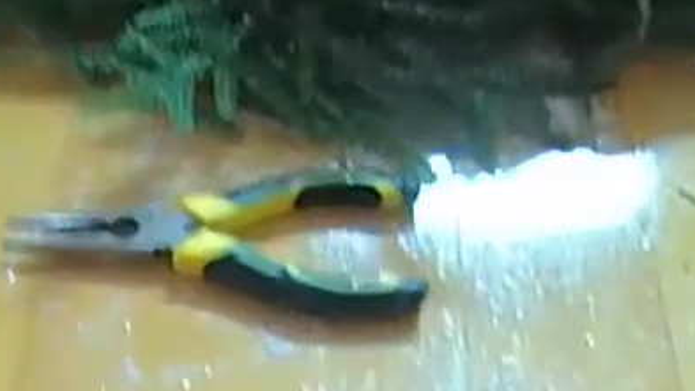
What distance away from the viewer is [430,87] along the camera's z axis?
0.474 meters

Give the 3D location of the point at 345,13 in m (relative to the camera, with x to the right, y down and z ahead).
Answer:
(-0.001, -0.077, 0.471)

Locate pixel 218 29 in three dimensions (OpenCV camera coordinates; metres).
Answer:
(-0.054, -0.069, 0.459)

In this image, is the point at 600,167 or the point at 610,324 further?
the point at 600,167

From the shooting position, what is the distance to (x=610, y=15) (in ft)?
1.619

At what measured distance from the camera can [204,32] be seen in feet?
1.494

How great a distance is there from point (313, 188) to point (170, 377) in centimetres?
9.5

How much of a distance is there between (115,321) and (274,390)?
65mm

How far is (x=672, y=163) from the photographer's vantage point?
0.481 meters

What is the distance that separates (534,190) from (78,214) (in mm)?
188

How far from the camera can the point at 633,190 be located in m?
0.469

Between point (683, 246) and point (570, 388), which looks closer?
point (570, 388)

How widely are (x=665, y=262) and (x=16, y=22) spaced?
28.8cm

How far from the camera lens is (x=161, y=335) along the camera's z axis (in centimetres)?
40.3

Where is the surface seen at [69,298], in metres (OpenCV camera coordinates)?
(-0.105, 0.039, 0.409)

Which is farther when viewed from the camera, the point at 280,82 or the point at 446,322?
the point at 280,82

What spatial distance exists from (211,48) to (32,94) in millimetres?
81

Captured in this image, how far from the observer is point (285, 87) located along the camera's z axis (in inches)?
18.37

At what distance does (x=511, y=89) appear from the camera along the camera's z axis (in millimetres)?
486

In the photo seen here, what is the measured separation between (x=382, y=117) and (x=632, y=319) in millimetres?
131

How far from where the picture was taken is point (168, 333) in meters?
0.404
